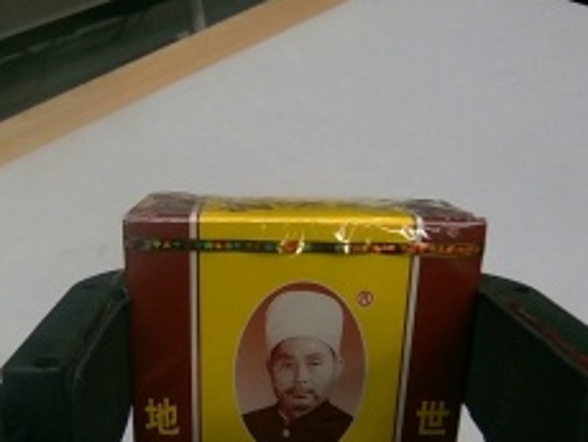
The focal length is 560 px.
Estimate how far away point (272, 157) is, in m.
0.350
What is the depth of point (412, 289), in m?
0.086
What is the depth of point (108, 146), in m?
0.376
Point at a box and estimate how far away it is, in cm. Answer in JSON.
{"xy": [300, 297], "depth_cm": 8.7}
